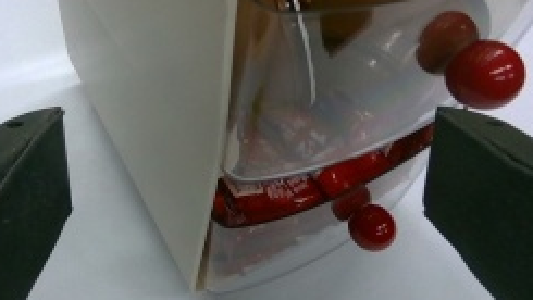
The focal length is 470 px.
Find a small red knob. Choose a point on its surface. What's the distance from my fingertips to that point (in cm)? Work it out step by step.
Where the fingertips would meet: pixel (251, 129), depth ≈ 11.4 cm
Small red knob: pixel (370, 227), depth ≈ 17.2 cm
Ahead = object depth − fingertip depth = 17.2 − 11.4 = 5.8 cm
Right of the fingertips ≈ 4.9 cm
Down from the fingertips ≈ 4.0 cm
Straight-line distance = √(ahead² + right² + down²) = √(5.8² + 4.9² + 4.0²) = 8.6 cm
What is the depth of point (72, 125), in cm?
26.9
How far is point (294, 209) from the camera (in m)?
0.150
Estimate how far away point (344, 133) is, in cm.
12.9
